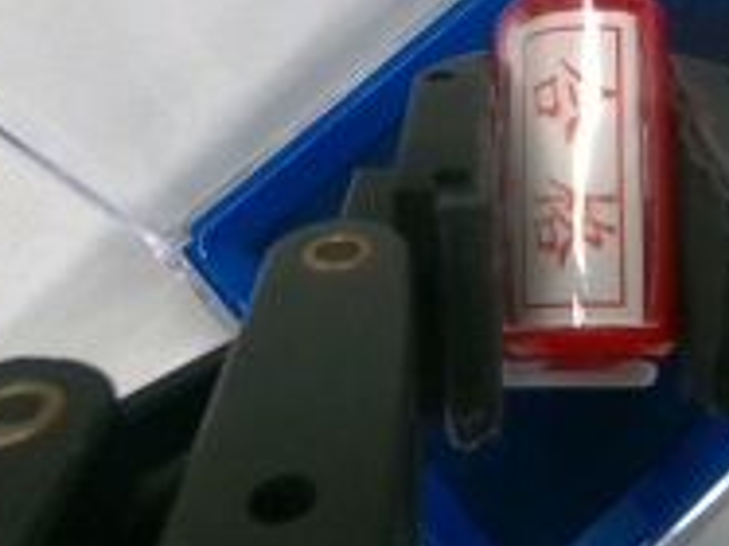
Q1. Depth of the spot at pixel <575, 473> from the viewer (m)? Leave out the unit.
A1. 0.122

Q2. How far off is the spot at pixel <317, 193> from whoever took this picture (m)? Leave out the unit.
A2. 0.140

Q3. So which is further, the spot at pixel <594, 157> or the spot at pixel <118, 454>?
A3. spot at pixel <594, 157>

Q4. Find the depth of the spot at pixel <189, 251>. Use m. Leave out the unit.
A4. 0.139

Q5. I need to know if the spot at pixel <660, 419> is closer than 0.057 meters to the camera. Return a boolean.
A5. false

